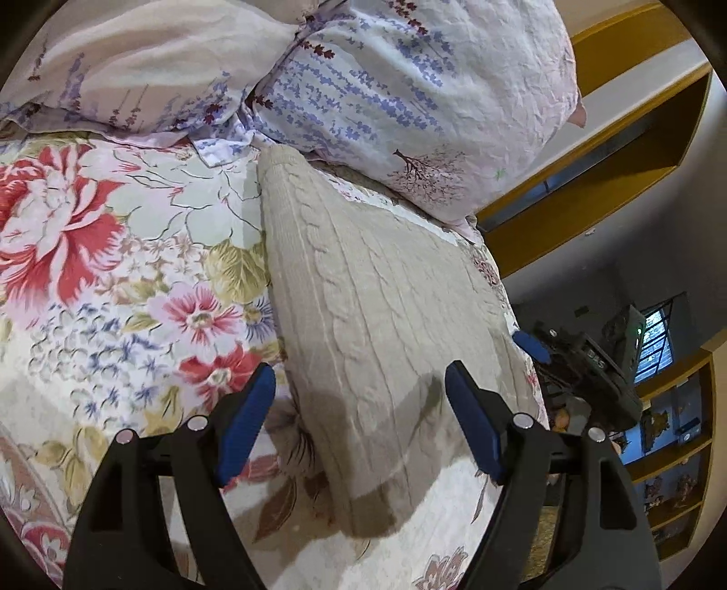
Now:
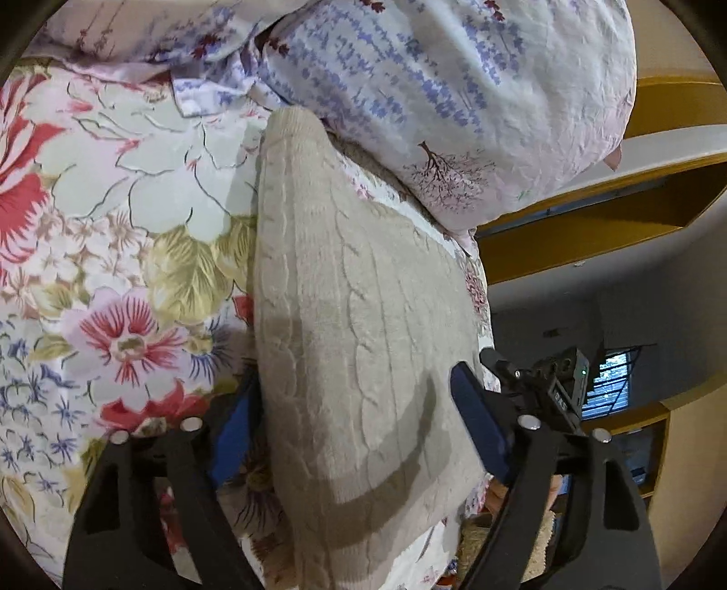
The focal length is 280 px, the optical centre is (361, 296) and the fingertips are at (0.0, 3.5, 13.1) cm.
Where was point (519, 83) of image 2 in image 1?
[459, 79]
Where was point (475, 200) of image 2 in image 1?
[458, 189]
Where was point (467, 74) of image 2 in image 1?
[413, 86]
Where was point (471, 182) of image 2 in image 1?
[449, 174]
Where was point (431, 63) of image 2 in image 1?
[382, 86]
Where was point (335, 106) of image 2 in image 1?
[319, 139]
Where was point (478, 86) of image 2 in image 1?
[424, 93]
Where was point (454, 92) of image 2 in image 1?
[408, 103]
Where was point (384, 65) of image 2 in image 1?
[347, 98]
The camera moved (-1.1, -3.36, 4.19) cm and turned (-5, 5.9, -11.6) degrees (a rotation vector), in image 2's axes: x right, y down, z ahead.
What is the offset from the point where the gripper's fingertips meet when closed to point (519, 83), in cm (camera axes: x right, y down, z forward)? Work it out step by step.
In image 1: (459, 79)
Lens distortion: too large to triangulate
Depth ~ 15.1 cm
Right of the camera ~ 13.0 cm
Down from the camera ~ -17.5 cm
From the fingertips = (right, down, depth) - fingertips = (13.0, -17.5, 15.1) - (0.0, 3.5, 13.1) = (13.0, -21.0, 2.0) cm
Between the fingers? no
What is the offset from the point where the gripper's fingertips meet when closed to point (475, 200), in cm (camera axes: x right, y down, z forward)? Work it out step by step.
In image 1: (458, 189)
Lens distortion: too large to triangulate
Depth ~ 29.9 cm
Right of the camera ~ 13.5 cm
Down from the camera ~ -11.3 cm
From the fingertips = (right, down, depth) - fingertips = (13.5, -11.3, 29.9) - (0.0, 3.5, 13.1) = (13.5, -14.8, 16.8) cm
Between the fingers? no
